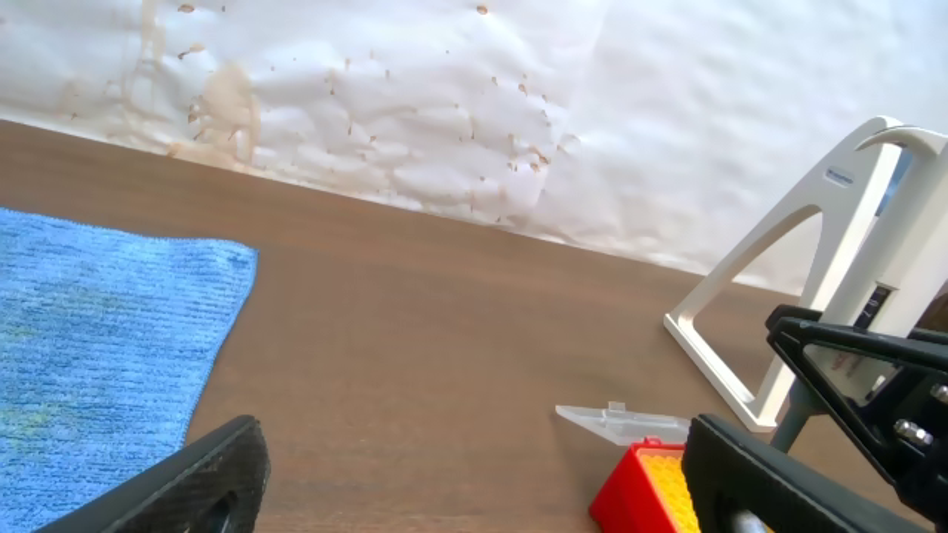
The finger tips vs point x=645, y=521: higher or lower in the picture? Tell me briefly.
In the picture, the finger tips appear higher than point x=645, y=521.
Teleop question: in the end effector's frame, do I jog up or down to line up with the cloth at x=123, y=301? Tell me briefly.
The gripper should go down.
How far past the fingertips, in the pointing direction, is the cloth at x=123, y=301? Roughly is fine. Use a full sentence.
The fingertips would draw level with the cloth at x=123, y=301 after a forward move of 20 cm.
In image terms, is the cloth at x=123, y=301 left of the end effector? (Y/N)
Y
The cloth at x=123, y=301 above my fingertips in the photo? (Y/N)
Y.
